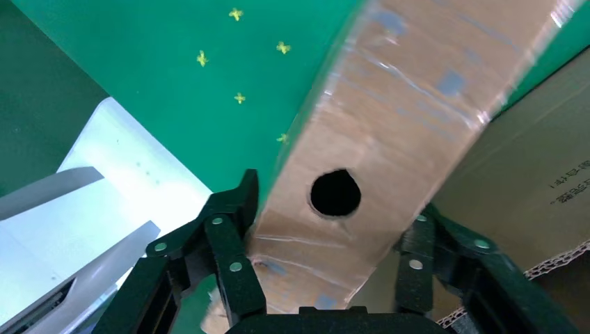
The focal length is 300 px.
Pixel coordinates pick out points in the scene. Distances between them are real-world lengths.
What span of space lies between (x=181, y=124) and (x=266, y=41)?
0.16 m

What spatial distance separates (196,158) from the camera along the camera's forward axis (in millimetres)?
415

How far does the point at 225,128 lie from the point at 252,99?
2.16 inches

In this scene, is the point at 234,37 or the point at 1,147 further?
the point at 1,147

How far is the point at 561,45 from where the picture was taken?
276mm

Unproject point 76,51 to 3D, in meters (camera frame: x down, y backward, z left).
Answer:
(-0.159, -0.401, 0.295)

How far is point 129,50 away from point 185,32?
86 mm

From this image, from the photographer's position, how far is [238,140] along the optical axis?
39.1 centimetres

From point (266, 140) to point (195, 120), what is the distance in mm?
99

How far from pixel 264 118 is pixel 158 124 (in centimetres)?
15.3

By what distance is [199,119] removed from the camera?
0.39 metres

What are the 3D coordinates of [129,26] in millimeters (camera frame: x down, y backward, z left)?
(-178, -371, 207)

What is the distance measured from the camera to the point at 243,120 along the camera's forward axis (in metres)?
0.38

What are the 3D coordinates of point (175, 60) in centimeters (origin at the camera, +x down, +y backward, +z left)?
(-13.5, -37.3, 15.0)

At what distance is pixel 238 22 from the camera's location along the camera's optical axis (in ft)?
1.11

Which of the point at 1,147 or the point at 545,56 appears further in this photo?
the point at 1,147

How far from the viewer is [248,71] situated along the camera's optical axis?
1.170ft

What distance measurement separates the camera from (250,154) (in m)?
0.39

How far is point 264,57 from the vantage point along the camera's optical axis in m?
0.35

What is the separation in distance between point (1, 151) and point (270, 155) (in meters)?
0.52

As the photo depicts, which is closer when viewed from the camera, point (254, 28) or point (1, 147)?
point (254, 28)
